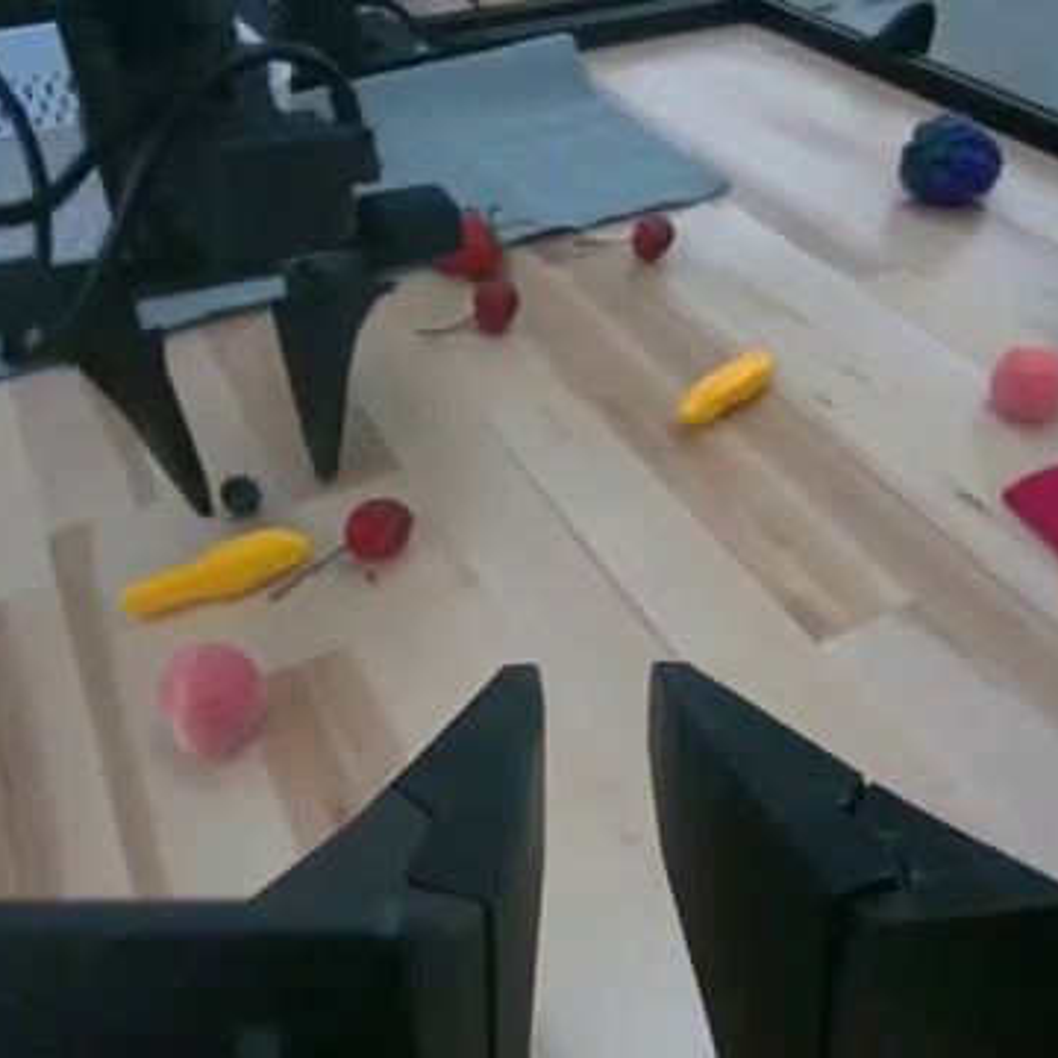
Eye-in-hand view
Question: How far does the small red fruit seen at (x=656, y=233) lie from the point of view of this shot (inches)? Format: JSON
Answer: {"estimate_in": 19.4}

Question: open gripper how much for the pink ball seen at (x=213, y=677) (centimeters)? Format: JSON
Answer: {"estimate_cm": 2.8}

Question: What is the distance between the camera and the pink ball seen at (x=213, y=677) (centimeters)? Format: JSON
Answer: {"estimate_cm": 27.4}

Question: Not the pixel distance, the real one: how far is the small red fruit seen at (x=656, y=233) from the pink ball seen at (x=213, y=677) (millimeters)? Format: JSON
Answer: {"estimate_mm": 336}

